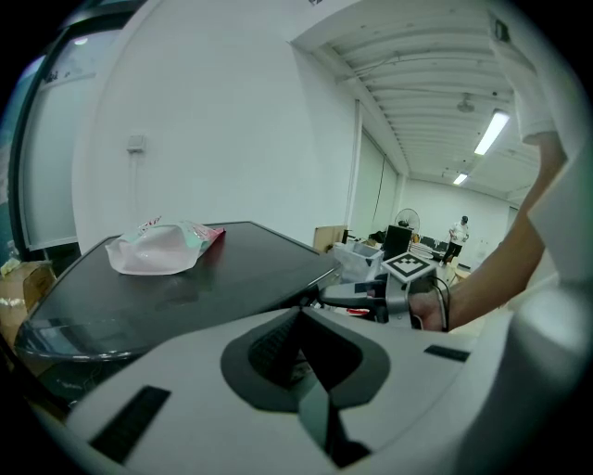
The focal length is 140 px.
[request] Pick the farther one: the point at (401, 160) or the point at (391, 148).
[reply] It would be the point at (401, 160).
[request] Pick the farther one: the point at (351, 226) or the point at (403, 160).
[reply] It would be the point at (403, 160).
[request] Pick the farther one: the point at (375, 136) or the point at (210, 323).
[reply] It would be the point at (375, 136).
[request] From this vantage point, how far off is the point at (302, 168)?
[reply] About 1.05 metres from the camera.
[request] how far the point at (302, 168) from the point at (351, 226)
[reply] I get 1.37 metres.
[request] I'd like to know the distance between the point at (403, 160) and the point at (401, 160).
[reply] Estimated: 0.05 metres.
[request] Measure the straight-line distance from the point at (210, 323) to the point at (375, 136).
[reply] approx 3.01 metres
